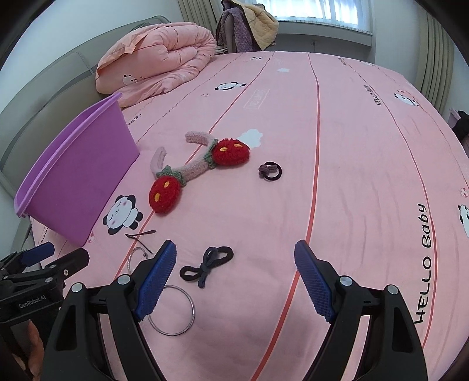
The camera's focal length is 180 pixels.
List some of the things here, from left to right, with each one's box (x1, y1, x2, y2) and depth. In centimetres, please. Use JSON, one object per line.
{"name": "red strawberry plush headband", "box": [149, 132, 249, 213], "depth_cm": 26.9}
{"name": "black hair tie", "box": [180, 246, 234, 288], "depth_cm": 21.6}
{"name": "black hair tie", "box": [259, 161, 282, 181], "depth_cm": 29.1}

